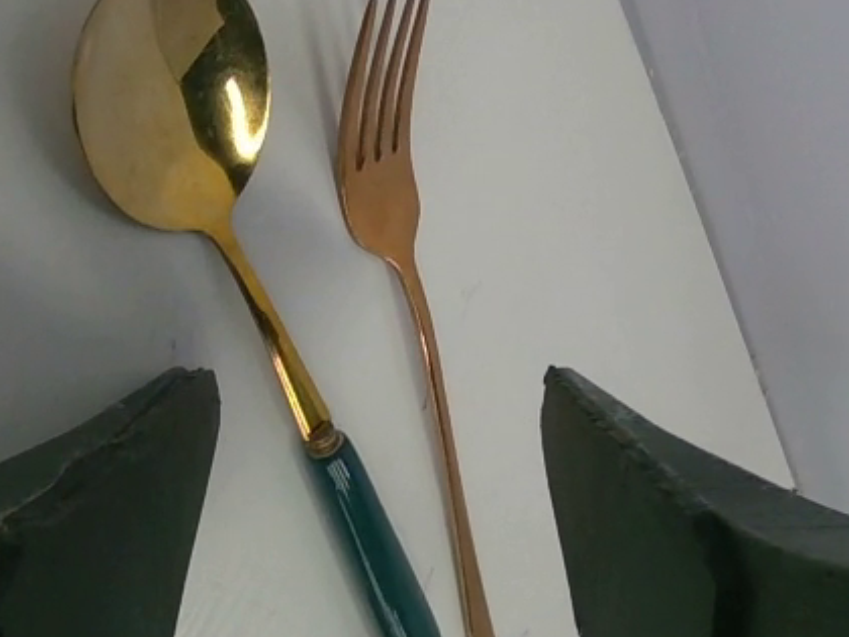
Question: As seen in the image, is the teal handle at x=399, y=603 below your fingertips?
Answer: Yes

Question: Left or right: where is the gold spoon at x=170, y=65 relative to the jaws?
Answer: Left

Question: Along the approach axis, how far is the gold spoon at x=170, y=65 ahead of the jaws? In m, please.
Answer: ~0.026 m

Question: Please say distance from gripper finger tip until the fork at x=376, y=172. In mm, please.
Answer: ~52 mm

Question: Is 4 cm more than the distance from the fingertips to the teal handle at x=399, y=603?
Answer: No

